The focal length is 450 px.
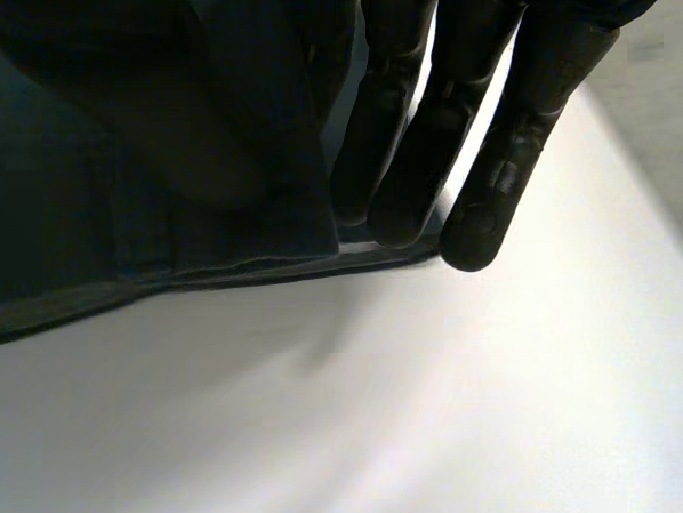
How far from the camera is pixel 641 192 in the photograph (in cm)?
54.1

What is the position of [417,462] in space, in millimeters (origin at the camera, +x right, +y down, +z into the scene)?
(47, 129, 281)

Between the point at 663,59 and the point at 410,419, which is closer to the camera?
the point at 410,419

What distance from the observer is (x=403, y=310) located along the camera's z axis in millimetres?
305

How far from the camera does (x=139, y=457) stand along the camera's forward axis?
21.3 cm

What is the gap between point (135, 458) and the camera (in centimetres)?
21.2

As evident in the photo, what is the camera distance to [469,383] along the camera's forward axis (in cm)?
31.6

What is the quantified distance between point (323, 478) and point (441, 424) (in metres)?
0.089

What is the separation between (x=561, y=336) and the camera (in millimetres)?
373

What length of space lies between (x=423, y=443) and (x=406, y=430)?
0.050ft

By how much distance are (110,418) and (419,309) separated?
0.647ft

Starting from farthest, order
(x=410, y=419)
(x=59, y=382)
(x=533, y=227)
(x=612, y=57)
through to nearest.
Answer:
1. (x=612, y=57)
2. (x=533, y=227)
3. (x=410, y=419)
4. (x=59, y=382)

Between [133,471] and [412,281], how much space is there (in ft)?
0.656

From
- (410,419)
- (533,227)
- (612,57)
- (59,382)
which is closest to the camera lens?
(59,382)

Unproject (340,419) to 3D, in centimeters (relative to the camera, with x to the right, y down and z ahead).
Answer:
(0.0, 9.6, 26.4)

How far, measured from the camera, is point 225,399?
0.237 meters

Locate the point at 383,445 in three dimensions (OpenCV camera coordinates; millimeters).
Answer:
(25, 115, 273)

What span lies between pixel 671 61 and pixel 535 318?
0.372 meters

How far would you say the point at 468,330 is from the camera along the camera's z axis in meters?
0.328

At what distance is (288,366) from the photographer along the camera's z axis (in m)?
0.257

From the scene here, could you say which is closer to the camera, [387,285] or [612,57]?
[387,285]

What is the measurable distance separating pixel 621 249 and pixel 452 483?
1.055ft
